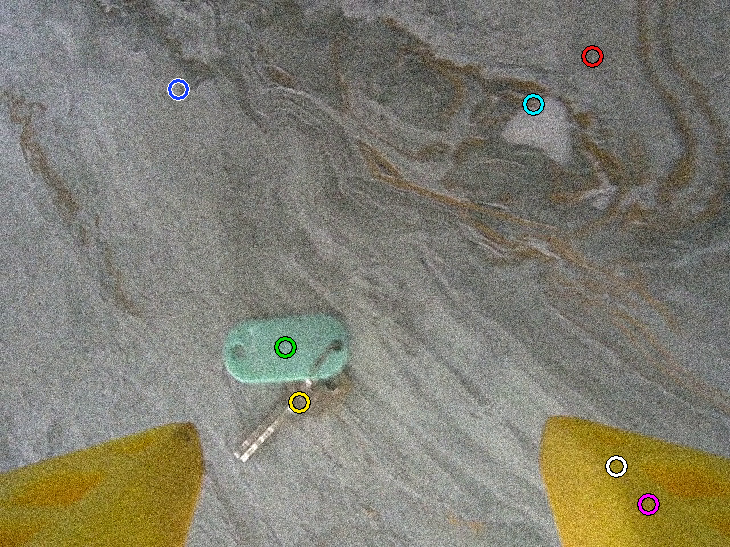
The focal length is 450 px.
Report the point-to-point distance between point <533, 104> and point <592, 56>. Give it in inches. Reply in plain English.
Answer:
The straight-line distance between point <533, 104> and point <592, 56> is 0.9 inches.
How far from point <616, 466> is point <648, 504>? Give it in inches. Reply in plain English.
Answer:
The Euclidean distance from point <648, 504> to point <616, 466> measures 0.4 inches.
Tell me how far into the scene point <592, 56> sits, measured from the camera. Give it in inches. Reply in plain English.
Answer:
Looking through the camera, point <592, 56> is about 5.3 inches away.
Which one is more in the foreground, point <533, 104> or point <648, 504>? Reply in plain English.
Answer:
Of point <533, 104> and point <648, 504>, nearest the camera position is point <648, 504>.
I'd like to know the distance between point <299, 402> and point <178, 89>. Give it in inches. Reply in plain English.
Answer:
Measured point to point, point <299, 402> and point <178, 89> are 5.1 inches apart.
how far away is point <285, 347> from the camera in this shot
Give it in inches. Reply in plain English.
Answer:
Point <285, 347> appears at a camera distance of 6.1 inches.
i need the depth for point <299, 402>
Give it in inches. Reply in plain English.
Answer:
The range from the camera to point <299, 402> is 6.2 inches.
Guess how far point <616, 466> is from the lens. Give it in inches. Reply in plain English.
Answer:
The depth of point <616, 466> is 2.7 inches.
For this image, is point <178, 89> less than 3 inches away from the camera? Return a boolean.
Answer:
False
